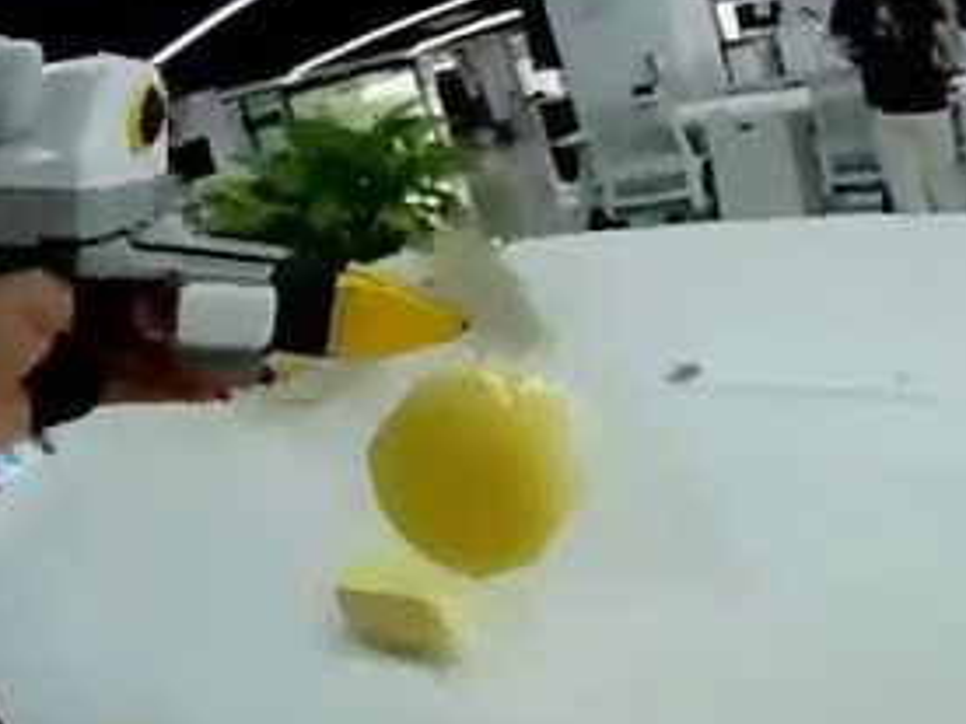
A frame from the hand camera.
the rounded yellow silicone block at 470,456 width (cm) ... 7.5
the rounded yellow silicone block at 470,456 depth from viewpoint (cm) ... 26.0
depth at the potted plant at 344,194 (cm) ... 86.4
